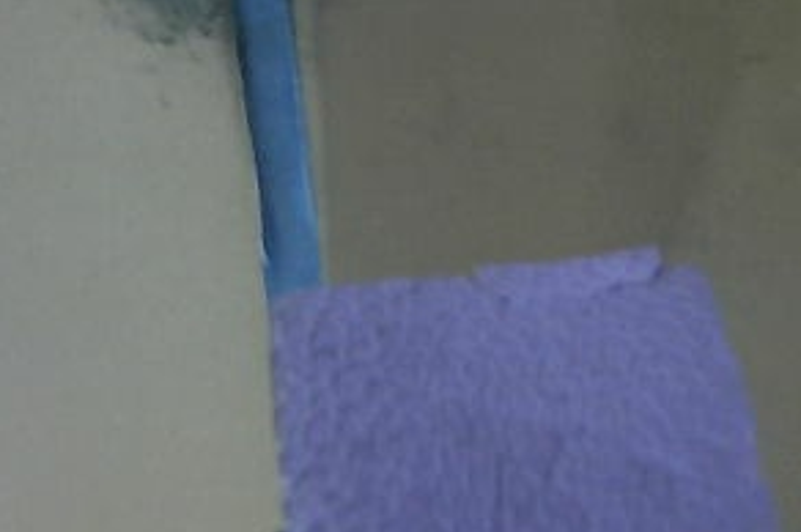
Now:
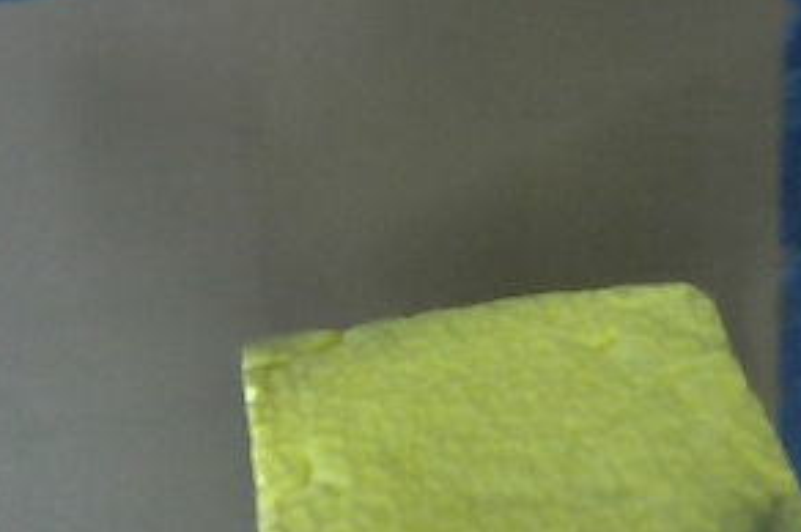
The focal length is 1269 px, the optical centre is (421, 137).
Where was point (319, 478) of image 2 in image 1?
moved
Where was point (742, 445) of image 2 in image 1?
moved
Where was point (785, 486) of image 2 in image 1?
moved
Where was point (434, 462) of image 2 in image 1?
moved
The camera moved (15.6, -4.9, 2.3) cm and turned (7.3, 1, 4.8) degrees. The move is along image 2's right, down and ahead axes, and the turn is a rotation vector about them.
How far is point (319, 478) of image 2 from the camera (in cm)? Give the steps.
Same point in image 1: it moved, so can't triangulate
Estimated depth ≈ 13.4 cm
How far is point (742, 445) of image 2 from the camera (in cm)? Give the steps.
Same point in image 1: it moved, so can't triangulate
Estimated depth ≈ 13.2 cm
